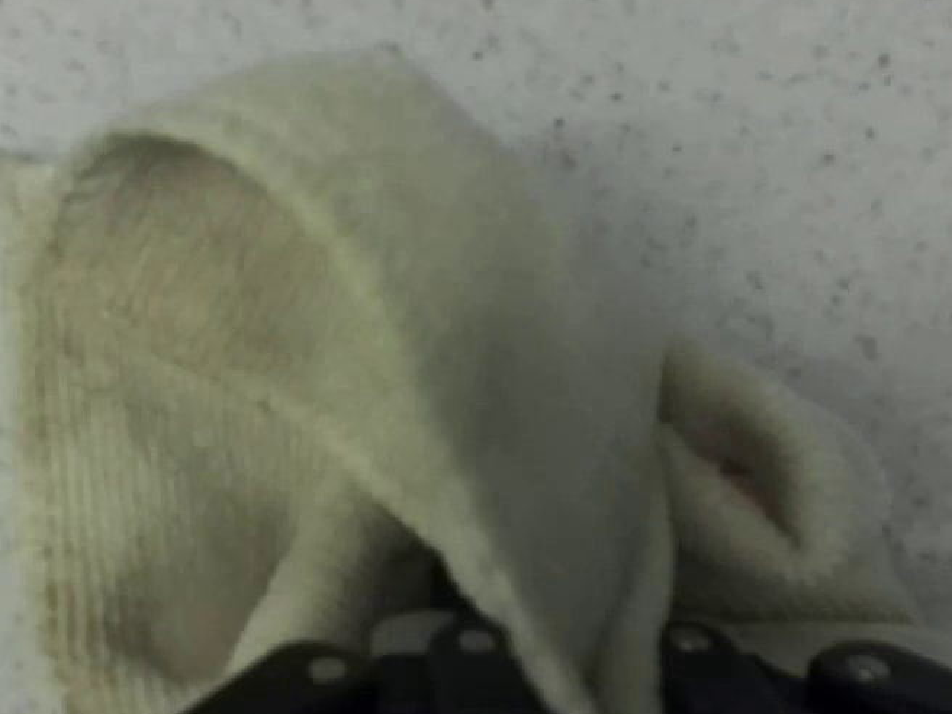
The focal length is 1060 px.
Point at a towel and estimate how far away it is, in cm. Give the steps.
Position in the image: (277, 476)
Endpoints: (30, 595), (734, 360)
Apparent size = √((734 - 30)² + (595 - 360)²) = 742 px
True size ≈ 11.4 cm
Distance from the camera = focal length · true size / apparent size = 1060 · 11.4 / 742 = 16.3 cm
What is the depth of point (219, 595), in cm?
16.5
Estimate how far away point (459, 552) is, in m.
0.129
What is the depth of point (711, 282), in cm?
17.1
